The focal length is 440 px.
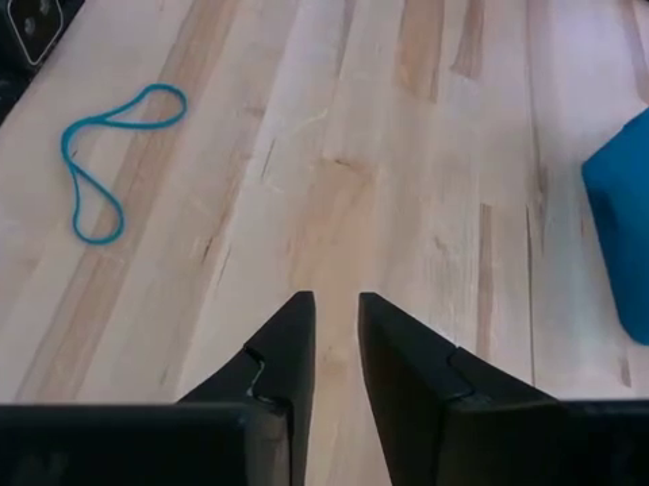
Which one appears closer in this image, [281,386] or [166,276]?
[281,386]

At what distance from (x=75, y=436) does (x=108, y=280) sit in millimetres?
221

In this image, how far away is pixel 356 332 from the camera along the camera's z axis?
26.9 cm

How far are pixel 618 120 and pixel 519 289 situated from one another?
25.9 cm

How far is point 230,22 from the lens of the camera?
330 mm

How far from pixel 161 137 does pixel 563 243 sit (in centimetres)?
31.4

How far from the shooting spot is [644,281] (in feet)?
1.09

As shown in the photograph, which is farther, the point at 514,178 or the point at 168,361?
the point at 514,178

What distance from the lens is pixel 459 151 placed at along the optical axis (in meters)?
0.36

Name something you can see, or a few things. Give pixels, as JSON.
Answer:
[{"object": "band", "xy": [96, 119]}]

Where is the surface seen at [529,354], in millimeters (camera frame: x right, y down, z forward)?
(140, 76, 307)

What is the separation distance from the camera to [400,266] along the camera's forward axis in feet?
0.98

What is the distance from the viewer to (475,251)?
0.33 meters

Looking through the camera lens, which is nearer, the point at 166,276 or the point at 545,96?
the point at 166,276

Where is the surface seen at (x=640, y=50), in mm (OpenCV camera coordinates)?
(371, -227, 529)

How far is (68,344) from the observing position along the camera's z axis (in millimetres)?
213

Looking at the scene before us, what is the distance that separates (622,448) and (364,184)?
0.28 m

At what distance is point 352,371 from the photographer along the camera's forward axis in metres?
0.26
